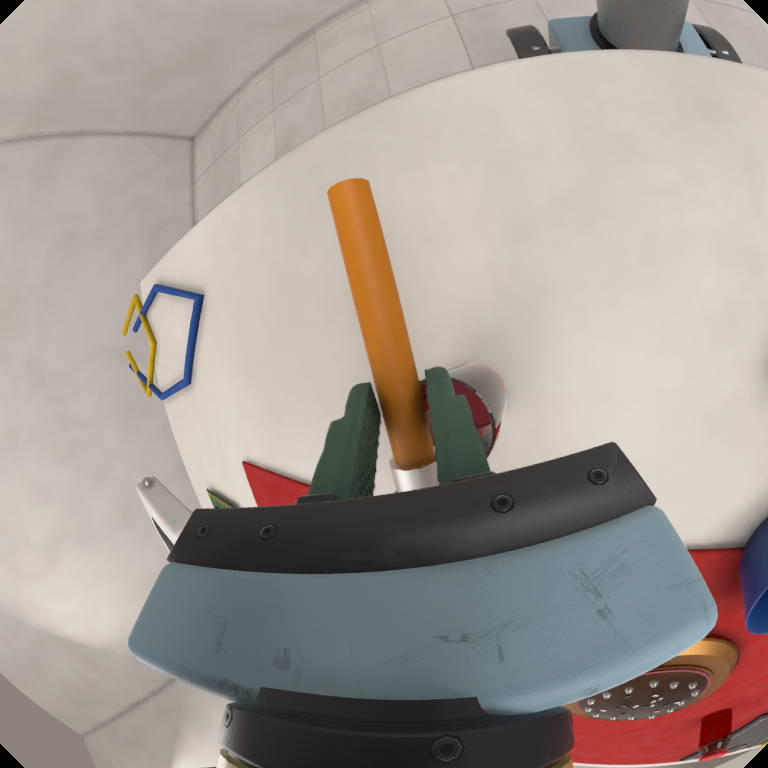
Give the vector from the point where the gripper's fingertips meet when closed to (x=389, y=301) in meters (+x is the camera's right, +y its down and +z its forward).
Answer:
(-0.006, -0.038, -0.026)

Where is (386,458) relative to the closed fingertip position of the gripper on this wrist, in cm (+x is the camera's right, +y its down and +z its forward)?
(-0.7, 6.0, 11.8)

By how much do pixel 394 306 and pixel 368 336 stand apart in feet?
0.054

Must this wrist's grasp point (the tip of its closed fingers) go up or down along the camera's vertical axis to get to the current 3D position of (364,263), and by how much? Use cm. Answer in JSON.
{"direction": "up", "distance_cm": 5.3}

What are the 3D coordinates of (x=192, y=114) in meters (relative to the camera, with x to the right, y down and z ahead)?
(-1.222, -1.719, 1.231)

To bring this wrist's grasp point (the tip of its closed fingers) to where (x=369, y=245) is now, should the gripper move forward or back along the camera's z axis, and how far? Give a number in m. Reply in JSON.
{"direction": "back", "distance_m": 0.032}

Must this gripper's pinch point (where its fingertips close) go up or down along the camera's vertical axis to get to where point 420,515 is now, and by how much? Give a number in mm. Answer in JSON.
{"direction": "down", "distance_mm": 21}

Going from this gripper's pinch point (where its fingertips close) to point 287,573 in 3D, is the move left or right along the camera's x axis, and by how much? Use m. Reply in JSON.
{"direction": "left", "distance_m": 0.027}

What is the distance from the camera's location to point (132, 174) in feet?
4.016

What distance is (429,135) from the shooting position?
0.168 m

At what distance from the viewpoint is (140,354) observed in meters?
1.479

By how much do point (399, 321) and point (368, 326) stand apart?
13 millimetres

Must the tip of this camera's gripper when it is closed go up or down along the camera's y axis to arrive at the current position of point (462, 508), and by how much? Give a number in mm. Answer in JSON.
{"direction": "down", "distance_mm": 20}

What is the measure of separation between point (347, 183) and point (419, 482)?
13.5 centimetres

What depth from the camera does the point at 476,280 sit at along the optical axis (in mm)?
186

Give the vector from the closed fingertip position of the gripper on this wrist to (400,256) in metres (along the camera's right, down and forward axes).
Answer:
(0.003, -0.093, 0.057)

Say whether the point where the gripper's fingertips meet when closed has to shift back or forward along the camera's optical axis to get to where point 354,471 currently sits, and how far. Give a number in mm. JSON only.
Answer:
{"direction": "back", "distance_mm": 57}

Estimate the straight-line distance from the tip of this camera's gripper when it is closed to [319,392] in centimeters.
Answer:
15.6

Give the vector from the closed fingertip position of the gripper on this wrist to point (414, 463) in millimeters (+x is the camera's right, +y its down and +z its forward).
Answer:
(5, 31, -13)

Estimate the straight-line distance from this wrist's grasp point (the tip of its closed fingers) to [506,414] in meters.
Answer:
0.089
